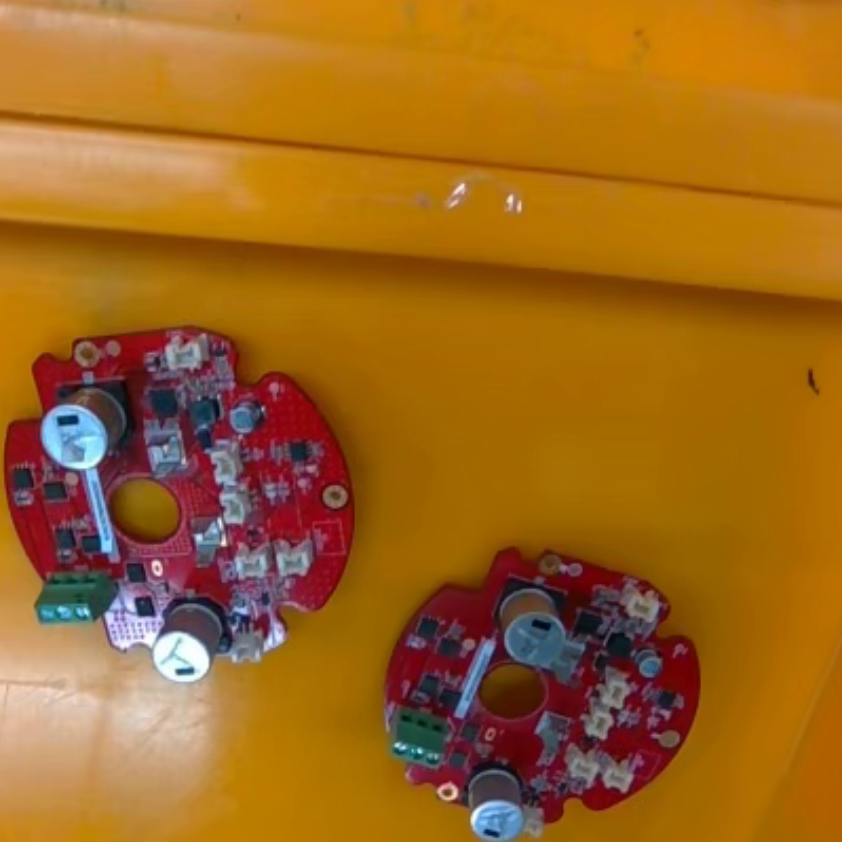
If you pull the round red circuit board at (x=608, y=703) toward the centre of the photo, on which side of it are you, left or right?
left
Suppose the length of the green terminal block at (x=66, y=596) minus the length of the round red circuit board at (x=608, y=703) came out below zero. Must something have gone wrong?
no
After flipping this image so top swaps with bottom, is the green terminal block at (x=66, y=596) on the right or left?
left
